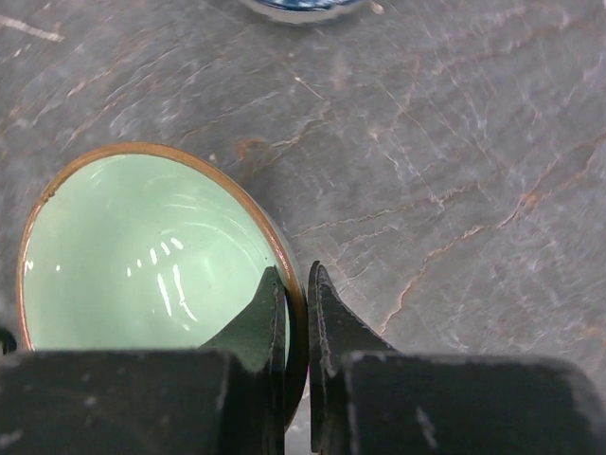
The point at 589,29 lies at roughly 27.1cm from the camera.
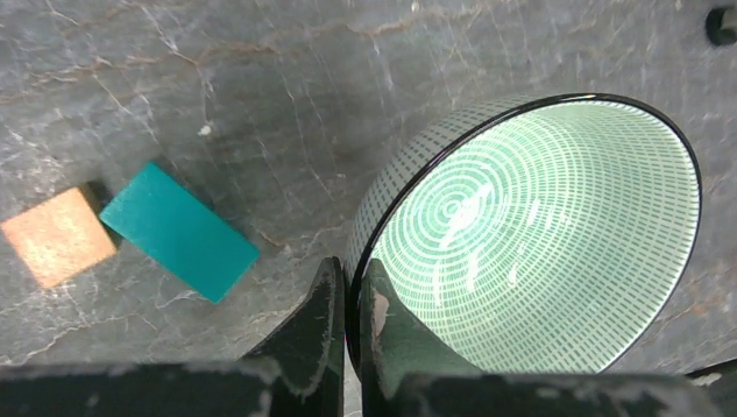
The point at 376,165 lies at roughly 22.3cm from the camera.
